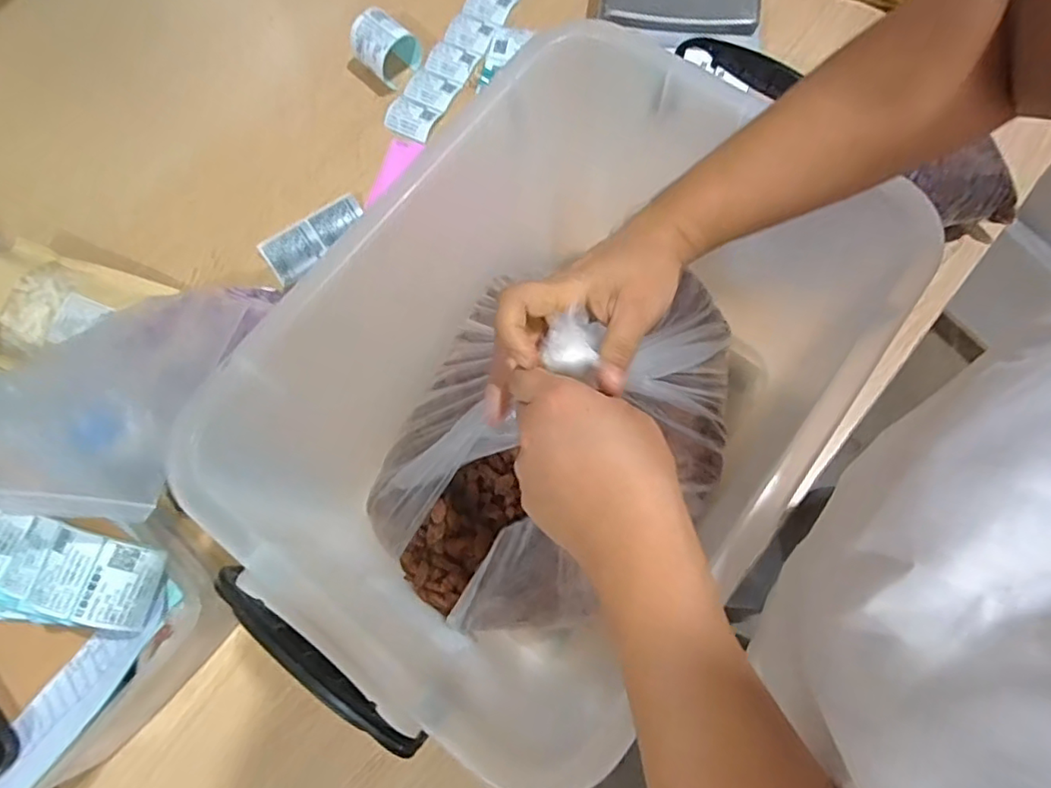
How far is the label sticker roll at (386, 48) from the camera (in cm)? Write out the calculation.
Edge pixels: (353, 21), (415, 70)
Physical span ≈ 9.5 cm
Span in the image = √((415 - 353)² + (70 - 21)²) = 79 px
Focal length ≈ 590 px
Distance from the camera = focal length × physical span / span in the image = 590 × 9.5 / 79 = 70.9 cm
